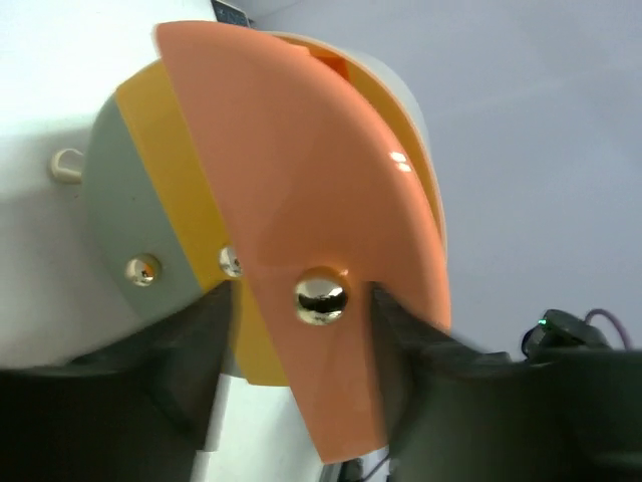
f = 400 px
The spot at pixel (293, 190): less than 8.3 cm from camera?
No.
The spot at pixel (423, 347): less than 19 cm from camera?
Yes.
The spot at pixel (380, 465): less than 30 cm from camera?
No.
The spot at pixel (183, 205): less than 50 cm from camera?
Yes.
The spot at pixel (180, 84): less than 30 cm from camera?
Yes.
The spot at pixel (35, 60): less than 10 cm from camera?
No.
